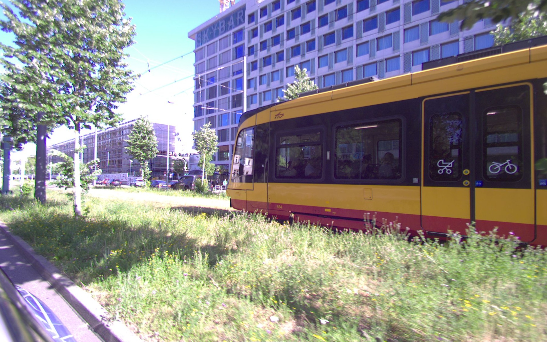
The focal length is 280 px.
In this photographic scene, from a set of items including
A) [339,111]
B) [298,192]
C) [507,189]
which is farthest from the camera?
[298,192]

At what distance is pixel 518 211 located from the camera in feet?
14.0

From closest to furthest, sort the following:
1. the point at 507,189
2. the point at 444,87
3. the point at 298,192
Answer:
the point at 507,189 < the point at 444,87 < the point at 298,192

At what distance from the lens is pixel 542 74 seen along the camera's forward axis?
418cm

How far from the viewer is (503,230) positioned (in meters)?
4.33

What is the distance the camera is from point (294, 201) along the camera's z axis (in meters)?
6.88

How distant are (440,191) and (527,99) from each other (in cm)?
180

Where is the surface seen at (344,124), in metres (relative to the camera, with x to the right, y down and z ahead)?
(1.64, -0.97, 6.24)

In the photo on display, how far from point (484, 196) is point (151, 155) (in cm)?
2965

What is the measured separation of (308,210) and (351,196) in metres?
1.14

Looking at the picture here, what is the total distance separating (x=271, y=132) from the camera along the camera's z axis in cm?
748

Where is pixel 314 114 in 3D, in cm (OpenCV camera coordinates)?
(105, -126, 661)

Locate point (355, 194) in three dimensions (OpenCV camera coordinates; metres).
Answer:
(1.79, 0.50, 5.88)

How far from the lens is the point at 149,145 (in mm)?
29250

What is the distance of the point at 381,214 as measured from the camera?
5526mm

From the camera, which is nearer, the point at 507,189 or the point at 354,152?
the point at 507,189

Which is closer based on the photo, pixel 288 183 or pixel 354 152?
pixel 354 152

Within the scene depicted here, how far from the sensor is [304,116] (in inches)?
271

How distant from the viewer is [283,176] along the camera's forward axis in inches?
282

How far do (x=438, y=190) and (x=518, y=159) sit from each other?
3.91 ft

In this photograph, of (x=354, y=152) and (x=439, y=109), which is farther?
(x=354, y=152)

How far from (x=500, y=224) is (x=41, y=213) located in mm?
11040

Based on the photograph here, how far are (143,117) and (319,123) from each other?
28223 millimetres
